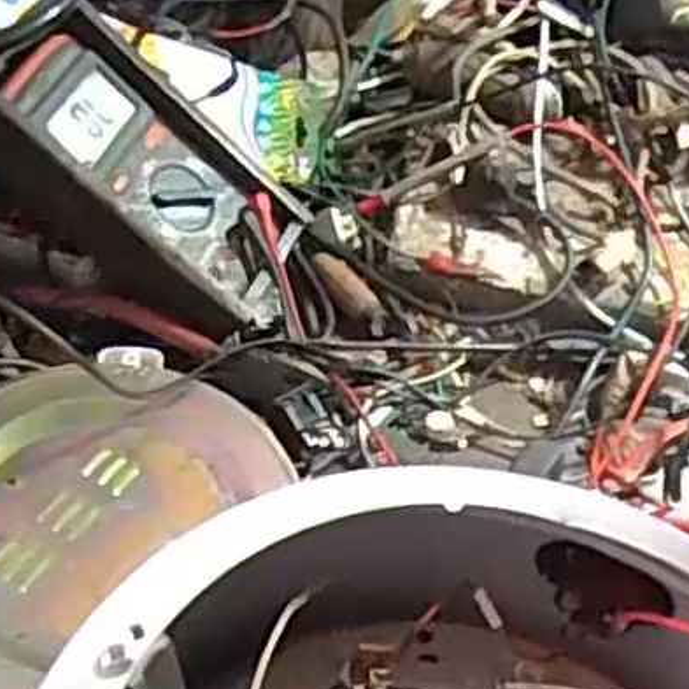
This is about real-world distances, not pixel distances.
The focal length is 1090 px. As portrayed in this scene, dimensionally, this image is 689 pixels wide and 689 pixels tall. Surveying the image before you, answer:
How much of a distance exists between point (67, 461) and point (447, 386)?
231 mm

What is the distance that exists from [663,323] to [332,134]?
0.265 meters

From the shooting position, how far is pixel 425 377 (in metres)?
0.655

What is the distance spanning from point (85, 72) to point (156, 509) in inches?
10.38

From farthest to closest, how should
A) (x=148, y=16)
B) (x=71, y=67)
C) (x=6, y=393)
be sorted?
(x=148, y=16) → (x=71, y=67) → (x=6, y=393)

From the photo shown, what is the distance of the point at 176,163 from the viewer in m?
0.653

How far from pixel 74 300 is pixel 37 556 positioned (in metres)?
0.159

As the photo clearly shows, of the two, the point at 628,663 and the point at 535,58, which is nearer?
the point at 628,663

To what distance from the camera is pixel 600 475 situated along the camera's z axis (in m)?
0.606

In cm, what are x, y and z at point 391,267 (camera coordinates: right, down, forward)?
(3.0, -5.0, 71.5)

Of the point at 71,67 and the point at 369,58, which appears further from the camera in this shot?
the point at 369,58

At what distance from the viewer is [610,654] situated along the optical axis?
0.367 meters

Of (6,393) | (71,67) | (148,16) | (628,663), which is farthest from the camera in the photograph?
(148,16)

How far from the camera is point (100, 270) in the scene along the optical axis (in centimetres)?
63.7

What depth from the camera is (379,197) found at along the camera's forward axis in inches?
29.35

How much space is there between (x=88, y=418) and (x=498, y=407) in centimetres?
24.8

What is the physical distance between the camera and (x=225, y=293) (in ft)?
2.069

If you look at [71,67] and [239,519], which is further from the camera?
[71,67]

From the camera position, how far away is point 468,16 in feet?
2.786

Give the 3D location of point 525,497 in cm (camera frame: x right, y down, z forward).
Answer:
(5.6, 4.8, 34.0)

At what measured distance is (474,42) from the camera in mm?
819

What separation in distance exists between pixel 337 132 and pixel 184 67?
0.117m

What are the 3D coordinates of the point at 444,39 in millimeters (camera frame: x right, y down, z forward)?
(74, -228, 832)
